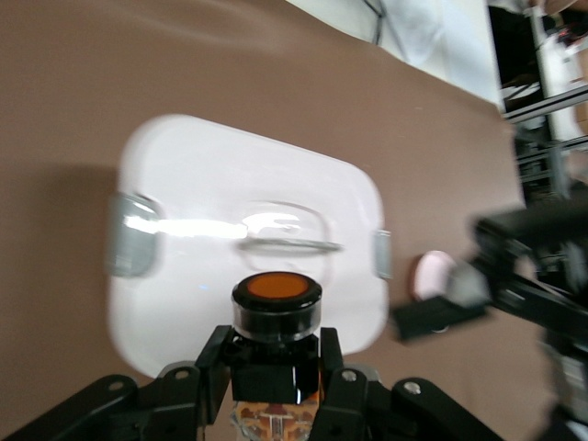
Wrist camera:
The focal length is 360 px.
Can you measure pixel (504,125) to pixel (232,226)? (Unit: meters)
About 1.236 meters.
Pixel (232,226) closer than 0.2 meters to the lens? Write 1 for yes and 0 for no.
0
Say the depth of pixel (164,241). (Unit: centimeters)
About 29.3 centimeters.
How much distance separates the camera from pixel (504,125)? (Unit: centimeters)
About 122.7 centimeters.
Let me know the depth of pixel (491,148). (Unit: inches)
About 44.3 inches.
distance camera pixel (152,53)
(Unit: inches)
About 18.6 inches.
